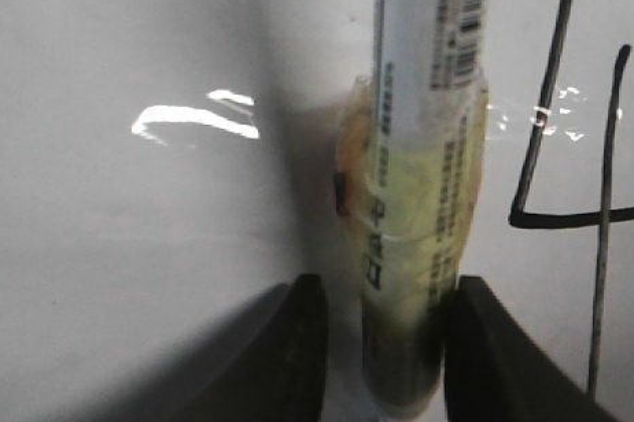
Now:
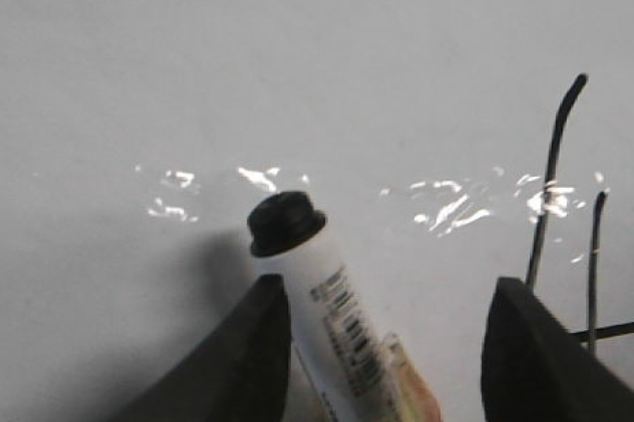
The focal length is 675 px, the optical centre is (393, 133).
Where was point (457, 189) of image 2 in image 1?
hidden
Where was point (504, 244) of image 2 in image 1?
[504, 101]
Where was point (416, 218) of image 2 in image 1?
hidden
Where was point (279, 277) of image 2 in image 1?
on the gripper
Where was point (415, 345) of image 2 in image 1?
hidden
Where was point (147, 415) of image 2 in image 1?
on the gripper
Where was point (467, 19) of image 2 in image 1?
out of view
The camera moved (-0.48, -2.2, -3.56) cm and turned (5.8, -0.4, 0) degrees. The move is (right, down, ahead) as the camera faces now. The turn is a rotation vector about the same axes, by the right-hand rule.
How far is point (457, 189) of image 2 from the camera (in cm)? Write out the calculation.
In image 1: hidden, so can't triangulate
Depth ≈ 17.1 cm
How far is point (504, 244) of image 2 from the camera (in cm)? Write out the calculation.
In image 1: (504, 101)
Lens distortion: small
With the camera's turn undone = (504, 101) rotated by (-5.8, 0.4, 0) degrees = (509, 169)
Disparity in y = 169 − 244 = -75 px
Pixels from centre = 169 − 133 = 36 px
Depth = (focal length × move down − pixels from centre × move ahead) ÷ disparity = (675 × (-2.2) − 36 × (-3.56)) ÷ (-75) = (-1485 − (-128.16)) ÷ (-75) = -1356.84 ÷ (-75) = 18.1 cm
